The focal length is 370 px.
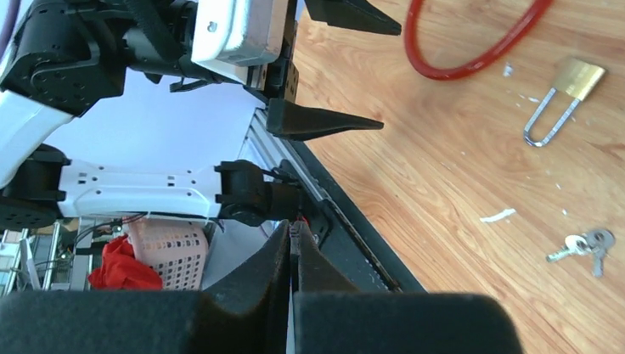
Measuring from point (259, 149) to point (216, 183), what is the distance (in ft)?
0.950

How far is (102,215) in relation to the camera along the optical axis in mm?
467

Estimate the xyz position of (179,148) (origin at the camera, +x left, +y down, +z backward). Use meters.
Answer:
(0.298, -0.063, -0.815)

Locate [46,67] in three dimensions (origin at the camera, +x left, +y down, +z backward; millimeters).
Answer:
(184, -76, -249)

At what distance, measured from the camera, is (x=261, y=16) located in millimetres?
185

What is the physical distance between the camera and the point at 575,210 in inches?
11.05

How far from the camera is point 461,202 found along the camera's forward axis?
365mm

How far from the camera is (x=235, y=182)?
521 mm

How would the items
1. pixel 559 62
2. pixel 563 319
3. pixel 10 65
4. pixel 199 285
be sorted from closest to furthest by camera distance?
1. pixel 10 65
2. pixel 563 319
3. pixel 559 62
4. pixel 199 285

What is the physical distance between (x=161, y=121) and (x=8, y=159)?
439mm

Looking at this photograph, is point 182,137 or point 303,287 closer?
point 303,287

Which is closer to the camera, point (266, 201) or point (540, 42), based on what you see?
point (540, 42)

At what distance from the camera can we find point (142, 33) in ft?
0.844

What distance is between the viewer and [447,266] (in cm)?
36.7

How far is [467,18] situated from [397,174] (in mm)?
185

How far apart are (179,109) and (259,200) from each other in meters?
0.363

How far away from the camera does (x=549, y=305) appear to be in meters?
0.286

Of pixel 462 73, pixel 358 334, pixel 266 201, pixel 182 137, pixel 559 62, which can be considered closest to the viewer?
pixel 358 334

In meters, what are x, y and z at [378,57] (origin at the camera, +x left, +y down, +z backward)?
(-0.090, -0.164, -0.504)

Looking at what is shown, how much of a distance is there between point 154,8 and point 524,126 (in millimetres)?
308

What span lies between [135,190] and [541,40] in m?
0.469

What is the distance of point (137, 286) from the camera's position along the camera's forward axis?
2.592 feet

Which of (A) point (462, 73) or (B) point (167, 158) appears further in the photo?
(B) point (167, 158)
